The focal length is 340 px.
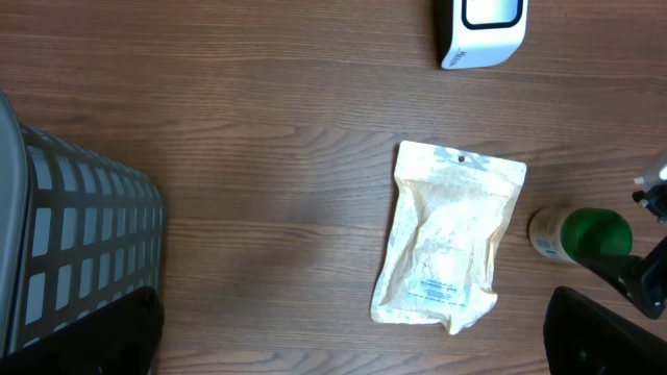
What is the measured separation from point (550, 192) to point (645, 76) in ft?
0.710

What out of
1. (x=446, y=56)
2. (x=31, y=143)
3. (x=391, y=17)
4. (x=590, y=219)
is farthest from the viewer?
(x=391, y=17)

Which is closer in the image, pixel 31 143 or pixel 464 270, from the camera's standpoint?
pixel 31 143

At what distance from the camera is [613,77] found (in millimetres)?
466

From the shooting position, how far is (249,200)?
16.81 inches

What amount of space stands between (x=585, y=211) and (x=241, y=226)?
40.1cm

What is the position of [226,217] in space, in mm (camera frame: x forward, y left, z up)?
(424, 136, -36)

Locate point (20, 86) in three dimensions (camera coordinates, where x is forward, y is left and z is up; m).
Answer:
(0.415, 0.389, 0.126)

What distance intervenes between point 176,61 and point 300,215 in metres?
0.251

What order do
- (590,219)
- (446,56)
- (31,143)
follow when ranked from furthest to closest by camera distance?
1. (446,56)
2. (590,219)
3. (31,143)

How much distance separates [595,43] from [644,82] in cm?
8.9

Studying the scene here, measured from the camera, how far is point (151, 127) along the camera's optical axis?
0.423m

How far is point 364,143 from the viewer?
440mm

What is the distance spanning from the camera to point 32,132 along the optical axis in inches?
7.76

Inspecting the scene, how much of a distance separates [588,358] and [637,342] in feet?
0.052

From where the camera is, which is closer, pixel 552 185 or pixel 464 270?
pixel 464 270

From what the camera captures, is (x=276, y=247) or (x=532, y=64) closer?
(x=276, y=247)

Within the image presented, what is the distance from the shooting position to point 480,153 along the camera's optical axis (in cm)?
44.9

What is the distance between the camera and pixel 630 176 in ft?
1.514

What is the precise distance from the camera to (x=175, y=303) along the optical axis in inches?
16.38

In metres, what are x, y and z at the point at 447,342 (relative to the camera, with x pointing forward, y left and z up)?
(0.437, -0.146, -0.200)

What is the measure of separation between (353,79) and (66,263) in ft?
1.171

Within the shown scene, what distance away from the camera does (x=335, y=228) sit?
433 mm
